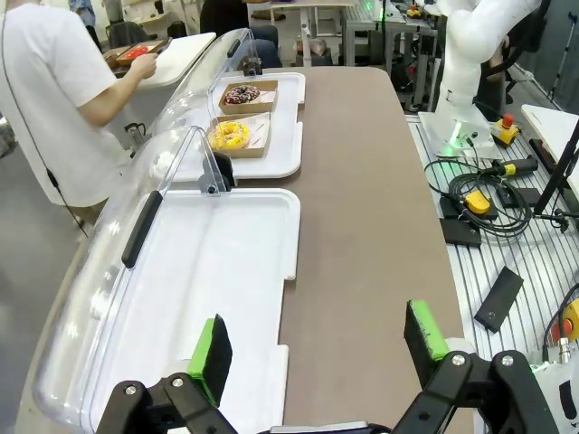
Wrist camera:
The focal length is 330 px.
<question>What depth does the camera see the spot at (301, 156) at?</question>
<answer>About 667 millimetres.</answer>
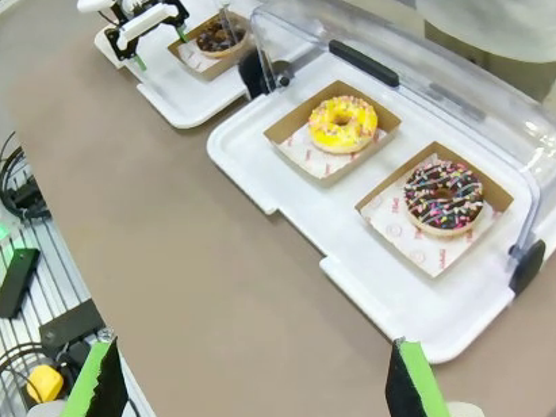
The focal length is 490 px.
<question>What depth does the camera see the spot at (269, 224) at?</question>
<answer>About 622 millimetres.</answer>
